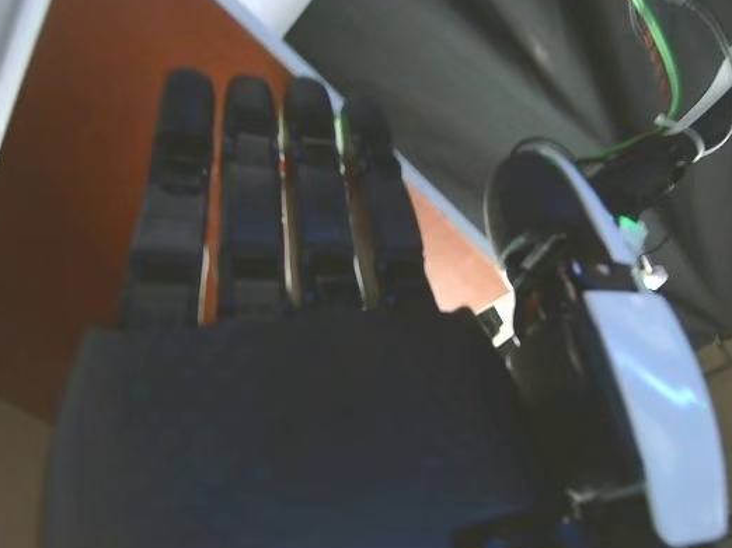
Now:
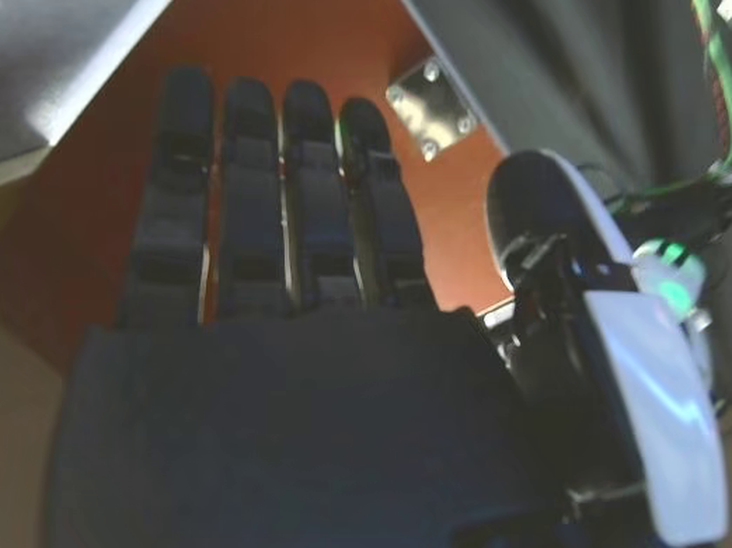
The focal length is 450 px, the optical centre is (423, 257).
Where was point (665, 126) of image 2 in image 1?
[616, 79]
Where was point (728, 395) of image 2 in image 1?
[722, 331]
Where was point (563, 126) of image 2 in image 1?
[515, 96]
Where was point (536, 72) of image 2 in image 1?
[479, 46]
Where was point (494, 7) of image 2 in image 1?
out of view
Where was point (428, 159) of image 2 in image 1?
hidden
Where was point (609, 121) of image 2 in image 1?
[560, 83]
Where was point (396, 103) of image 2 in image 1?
hidden
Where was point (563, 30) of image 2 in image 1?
[498, 0]
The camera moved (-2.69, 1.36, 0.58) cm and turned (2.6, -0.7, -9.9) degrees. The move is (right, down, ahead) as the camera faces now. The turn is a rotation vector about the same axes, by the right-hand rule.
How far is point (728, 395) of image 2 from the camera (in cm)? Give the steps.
In image 1: (722, 331)
Lens distortion: too large to triangulate
Depth by eye ≈ 86.2 cm
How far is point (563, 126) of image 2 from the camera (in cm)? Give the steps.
In image 1: (515, 96)
Lens distortion: small
Corrected for the turn = (515, 96) rotated by (-2.6, 0.7, 9.9) degrees = (544, 137)
Disparity in x = 544 − 563 = -19 px
Pixels from centre = 544 − 423 = 121 px
Depth = (focal length × move right − pixels from centre × move ahead) ÷ disparity = (450 × (-2.69) − 121 × 0.58) ÷ (-19) = (-1210.5 − 70.18) ÷ (-19) = -1280.68 ÷ (-19) = 67.4 cm
